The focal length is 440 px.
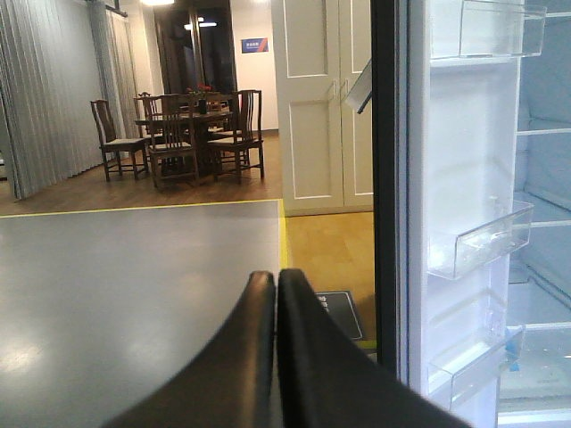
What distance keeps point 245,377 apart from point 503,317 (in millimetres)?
1097

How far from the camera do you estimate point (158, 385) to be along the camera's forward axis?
5.399 feet

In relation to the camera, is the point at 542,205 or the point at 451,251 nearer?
the point at 451,251

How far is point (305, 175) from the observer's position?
12.432ft

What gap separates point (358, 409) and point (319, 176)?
3746mm

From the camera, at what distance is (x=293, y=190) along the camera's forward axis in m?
3.83

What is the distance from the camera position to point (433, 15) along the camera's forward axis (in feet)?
2.45

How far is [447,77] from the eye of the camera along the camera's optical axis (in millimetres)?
804

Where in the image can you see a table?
(204, 117)

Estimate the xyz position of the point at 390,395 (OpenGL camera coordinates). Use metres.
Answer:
(0.017, -0.030, -0.066)

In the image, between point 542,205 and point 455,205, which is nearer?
point 455,205

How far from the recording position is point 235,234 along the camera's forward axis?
3.27 m

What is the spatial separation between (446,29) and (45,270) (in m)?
2.90

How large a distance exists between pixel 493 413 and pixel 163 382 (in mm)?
1121

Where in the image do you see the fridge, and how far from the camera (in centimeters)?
(464, 178), 88.9 centimeters

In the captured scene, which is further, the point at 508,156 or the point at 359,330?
the point at 359,330

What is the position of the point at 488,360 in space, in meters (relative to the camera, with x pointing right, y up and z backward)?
(0.484, -0.380, -1.012)

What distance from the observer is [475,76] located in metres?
0.85

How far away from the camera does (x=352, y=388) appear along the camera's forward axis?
2.65 inches
